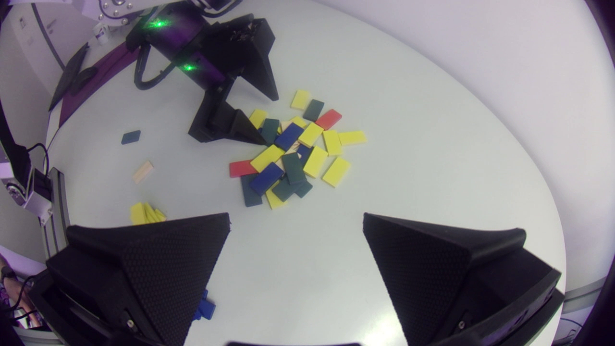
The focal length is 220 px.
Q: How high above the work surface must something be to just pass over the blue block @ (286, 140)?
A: 0.6 inches.
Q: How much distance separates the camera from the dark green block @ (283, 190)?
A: 10.6 inches.
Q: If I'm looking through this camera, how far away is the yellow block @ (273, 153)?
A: 11.5 inches.
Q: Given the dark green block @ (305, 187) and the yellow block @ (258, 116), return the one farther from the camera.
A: The yellow block.
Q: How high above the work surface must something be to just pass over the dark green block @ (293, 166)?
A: 0.6 inches.
